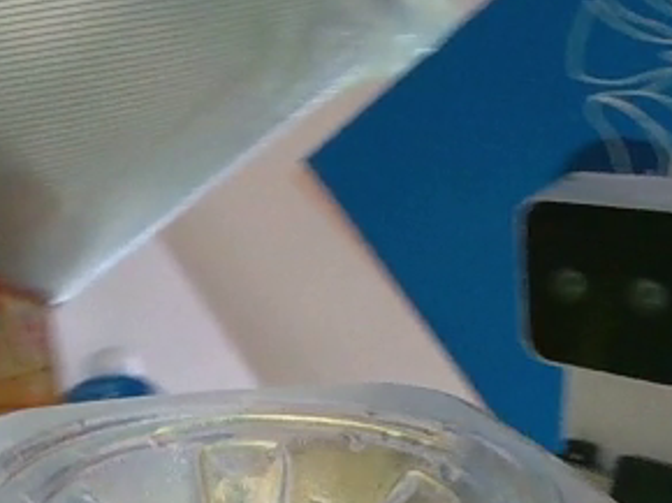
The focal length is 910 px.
Q1. Please compute the straight-line distance between the point at 165,172 and the point at 242,351. Give it in centimeters. Tell me briefly.
A1. Roughly 40.9 cm in a straight line.

Q2. How much distance lies between the point at 188,119 and the point at 237,82, point to point? Give it in centimeters. Tell me briefly.
A2. roughly 2.9 cm

Q3. I'd like to know which is nearer the camera: the point at 459,302 or the point at 237,82. Tell me briefly.
A3. The point at 237,82 is closer.

Q4. What's nearer the camera in this picture, the point at 26,151 or the point at 476,388? Tell me briefly.
A4. The point at 26,151, by the look of it.

Q5. What's the z-distance of the point at 188,119 from the camera? Give it in centimeters. Tell me briefly.
A5. Estimated at 42.4 cm.

